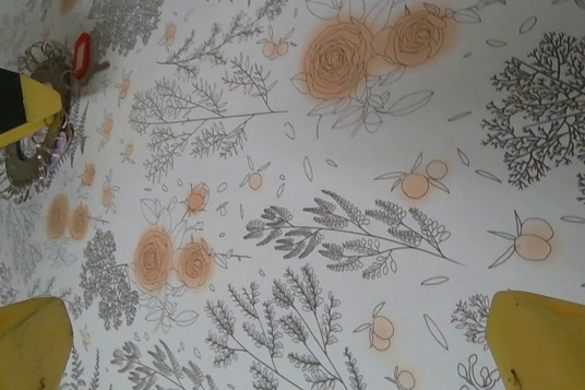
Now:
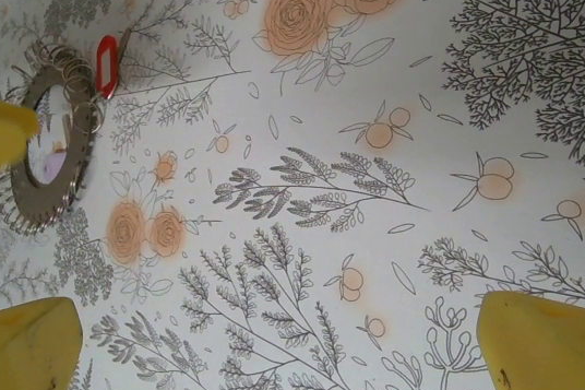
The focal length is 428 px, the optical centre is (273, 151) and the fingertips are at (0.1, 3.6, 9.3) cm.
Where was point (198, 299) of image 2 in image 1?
[223, 334]
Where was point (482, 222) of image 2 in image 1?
[519, 282]
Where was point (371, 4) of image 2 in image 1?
[411, 56]
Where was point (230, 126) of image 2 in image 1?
[265, 164]
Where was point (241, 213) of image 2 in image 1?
[271, 251]
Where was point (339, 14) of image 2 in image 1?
[379, 64]
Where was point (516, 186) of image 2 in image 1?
[556, 248]
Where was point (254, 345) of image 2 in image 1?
[279, 386]
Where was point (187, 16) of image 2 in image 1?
[226, 53]
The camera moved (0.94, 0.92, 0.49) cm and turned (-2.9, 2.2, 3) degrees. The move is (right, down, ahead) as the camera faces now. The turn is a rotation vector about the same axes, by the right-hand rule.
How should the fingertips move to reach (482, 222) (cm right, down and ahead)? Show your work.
Same point in image 1: (519, 282)
Lens distortion: small
Corrected for the turn = (519, 282) rotated by (2.9, -2.2, -3) degrees = (500, 244)
Shift in y = 244 - 222 = 22 px
Pixels from centre = 244 - 151 = 93 px
Depth = (focal length · move down - pixels from centre · move ahead) / shift = (428 · 0.92 - 93 · 0.49) / 22 = (393.76 - 45.57) / 22 = 348.19 / 22 = 15.8 cm
Right of the camera = (x - centre x) · depth / focal length = (482 - 273) · 15.8 / 428 = 7.7 cm
Down from the camera = (y - centre y) · depth / focal length = (222 - 151) · 15.8 / 428 = 2.6 cm
From the fingertips = (right, down, depth) - fingertips = (7.7, 2.6, 15.8) - (0.1, 3.6, 9.3) = (7.6, -1.0, 6.5) cm
Between the fingers? no
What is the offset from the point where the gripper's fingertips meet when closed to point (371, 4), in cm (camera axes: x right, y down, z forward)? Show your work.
Same point in image 1: (411, 56)
Lens distortion: small
Corrected for the turn = (411, 56) rotated by (2.9, -2.2, -3) degrees = (389, 28)
Shift in y = 28 - 4 = 24 px
Pixels from centre = 28 - 151 = -123 px
Depth = (focal length · move down - pixels from centre · move ahead) / shift = (428 · 0.92 - (-123) · 0.49) / 24 = (393.76 - (-60.27)) / 24 = 454.03 / 24 = 18.9 cm
Right of the camera = (x - centre x) · depth / focal length = (371 - 273) · 18.9 / 428 = 4.3 cm
Down from the camera = (y - centre y) · depth / focal length = (4 - 151) · 18.9 / 428 = -6.5 cm
From the fingertips = (right, down, depth) - fingertips = (4.3, -6.5, 18.9) - (0.1, 3.6, 9.3) = (4.2, -10.1, 9.6) cm
Between the fingers? no
